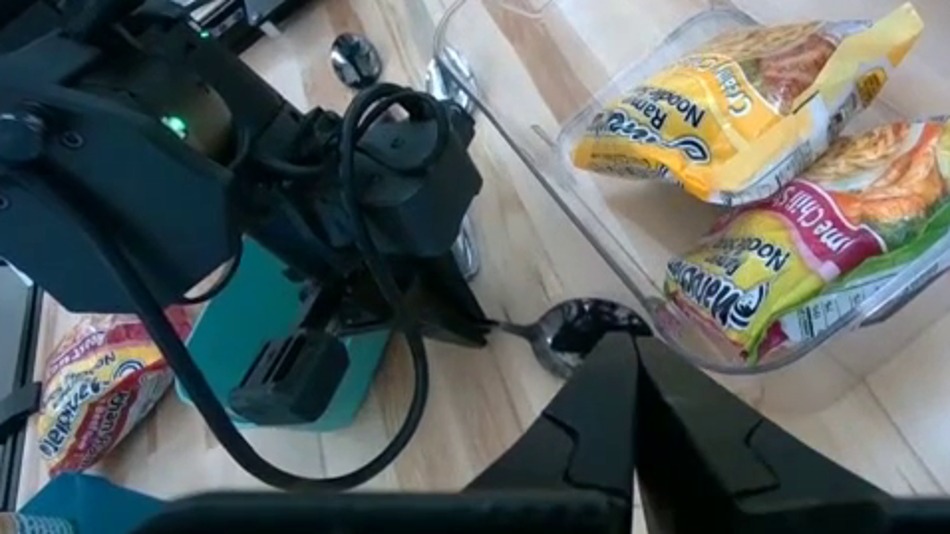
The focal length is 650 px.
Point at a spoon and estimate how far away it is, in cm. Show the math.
Location: (356, 58)
Edges: (338, 77), (372, 44)
Span in the image = √((372 - 338)² + (77 - 44)²) = 47 px
True span ≈ 3.9 cm
Depth = focal length × true span / span in the image = 650 × 3.9 / 47 = 53.9 cm
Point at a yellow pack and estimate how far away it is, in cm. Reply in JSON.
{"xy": [736, 118], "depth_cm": 25.5}
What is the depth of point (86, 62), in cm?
19.0
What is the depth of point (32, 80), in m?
0.170
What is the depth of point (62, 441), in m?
0.421
